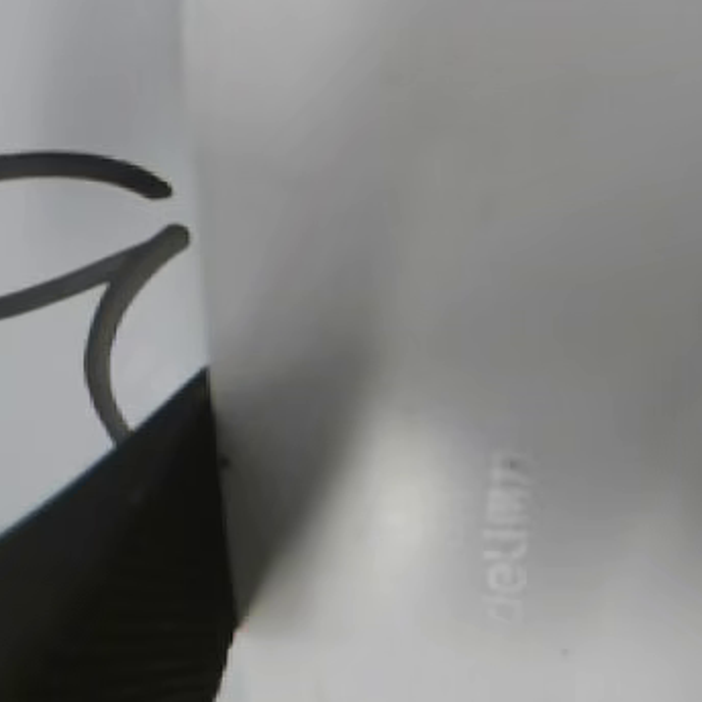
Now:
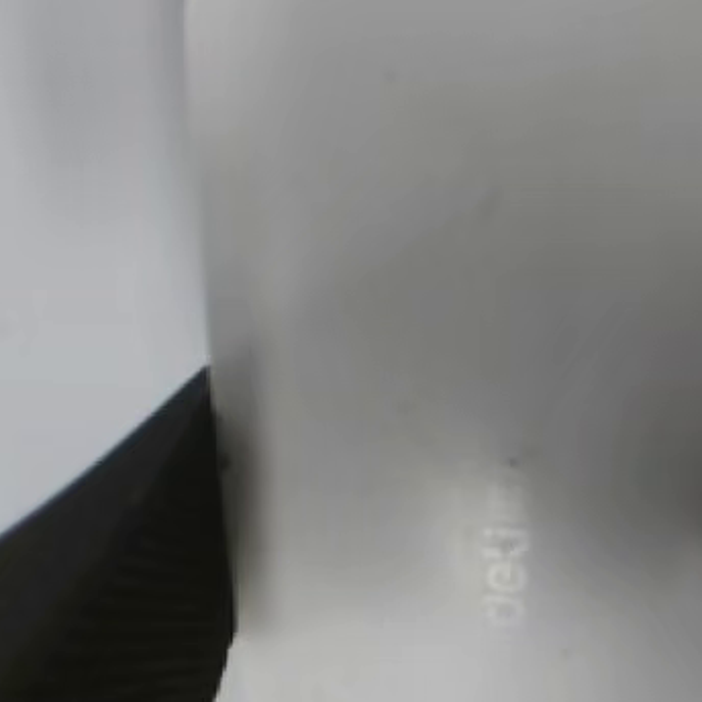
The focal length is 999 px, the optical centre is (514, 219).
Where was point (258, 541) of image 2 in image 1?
moved
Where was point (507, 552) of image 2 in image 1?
moved
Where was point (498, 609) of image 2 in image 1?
moved
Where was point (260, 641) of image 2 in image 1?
moved
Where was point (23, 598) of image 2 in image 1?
on the gripper
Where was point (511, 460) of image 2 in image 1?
moved
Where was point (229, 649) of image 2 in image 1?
on the gripper
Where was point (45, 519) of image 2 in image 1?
on the gripper
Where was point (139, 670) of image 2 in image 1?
on the gripper
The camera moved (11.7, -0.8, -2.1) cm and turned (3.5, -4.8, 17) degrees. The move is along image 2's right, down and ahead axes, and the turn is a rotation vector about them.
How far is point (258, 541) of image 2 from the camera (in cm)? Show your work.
In image 1: it moved, so can't triangulate
Estimated depth ≈ 10.4 cm
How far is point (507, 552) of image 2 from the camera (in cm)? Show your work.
In image 1: it moved, so can't triangulate
Estimated depth ≈ 10.3 cm
